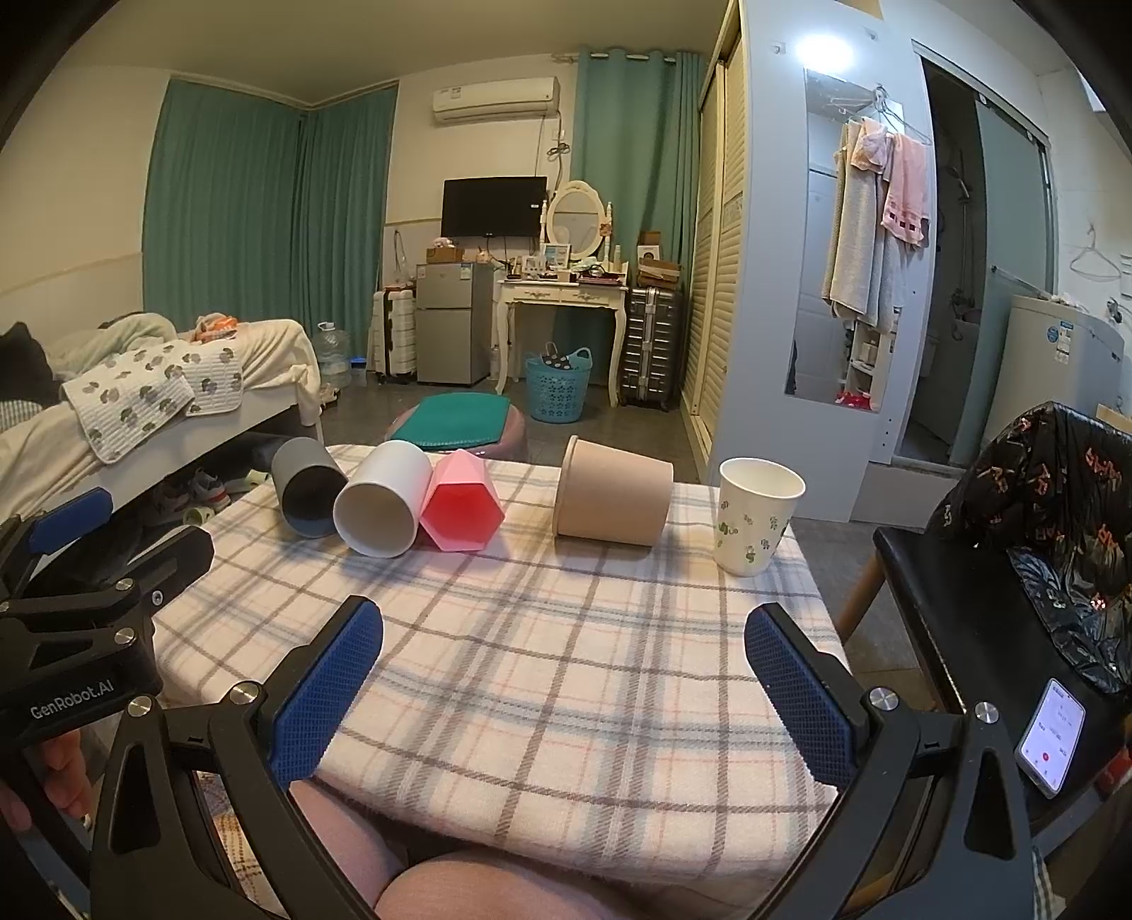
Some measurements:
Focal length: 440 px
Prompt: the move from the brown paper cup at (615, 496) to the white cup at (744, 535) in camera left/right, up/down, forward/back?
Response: Right 0.10 m, down 0.03 m, back 0.02 m

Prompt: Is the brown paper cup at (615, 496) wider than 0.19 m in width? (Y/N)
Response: N

